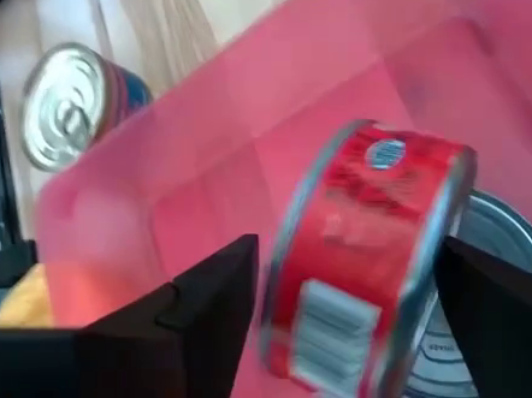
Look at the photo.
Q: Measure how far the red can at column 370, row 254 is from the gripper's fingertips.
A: about 0.025 m
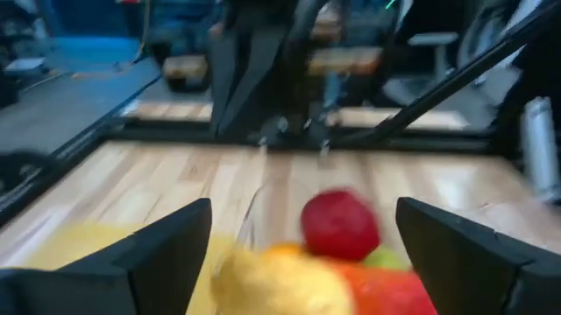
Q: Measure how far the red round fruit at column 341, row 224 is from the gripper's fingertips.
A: about 0.111 m
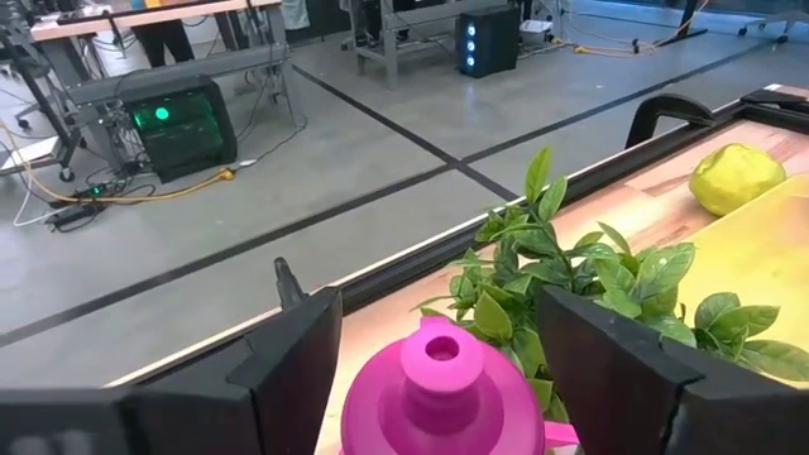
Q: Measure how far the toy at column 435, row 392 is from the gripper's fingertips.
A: about 0.036 m
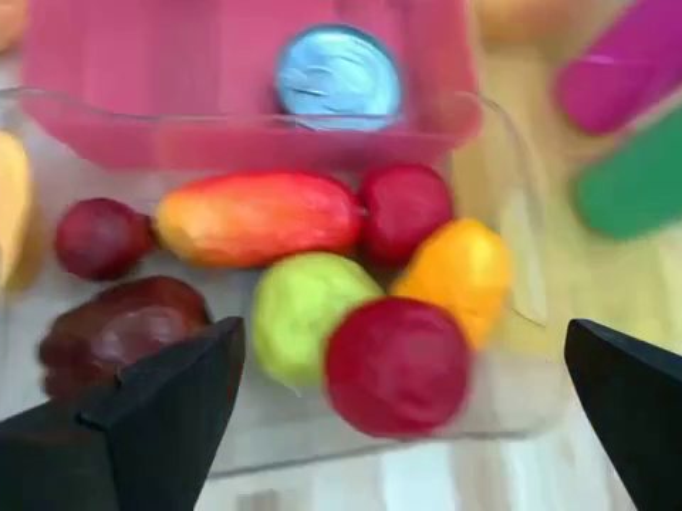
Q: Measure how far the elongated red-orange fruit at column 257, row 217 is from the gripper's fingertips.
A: about 0.163 m
